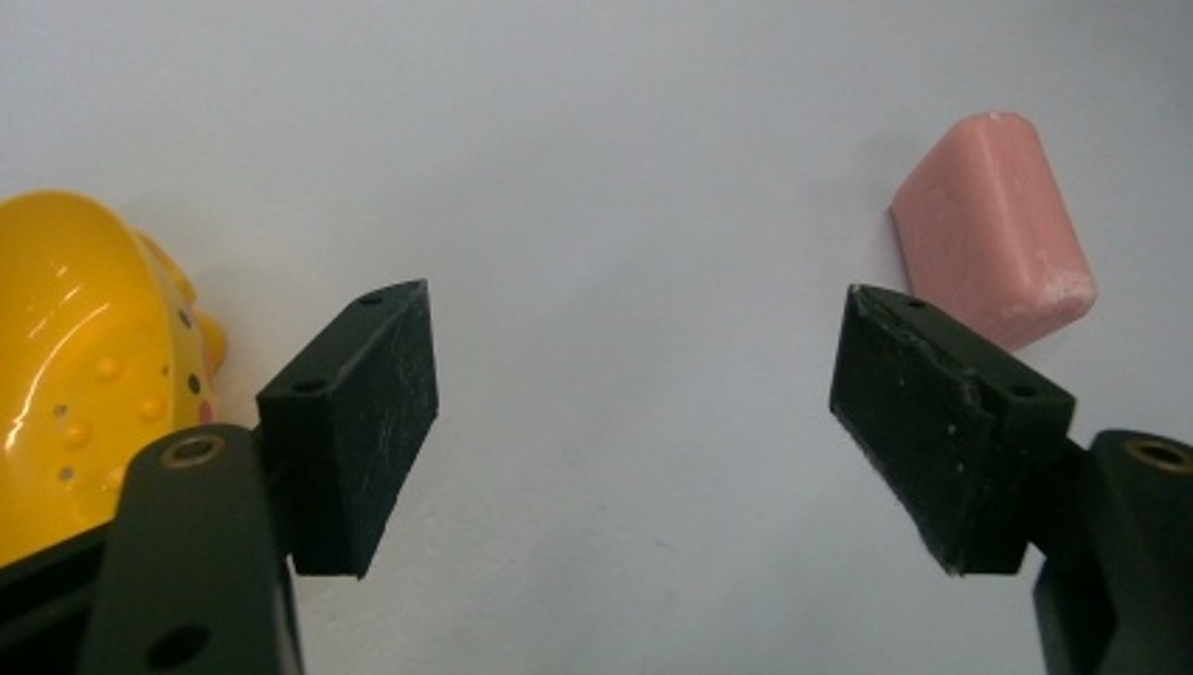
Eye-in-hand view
Q1. Please, the length of the pink soap bar at (997, 262) (cm)?
A1. 7.6 cm

Q2. Need depth of the yellow toy at (111, 344) from the camera. Measure in cm.
A2. 19.4 cm

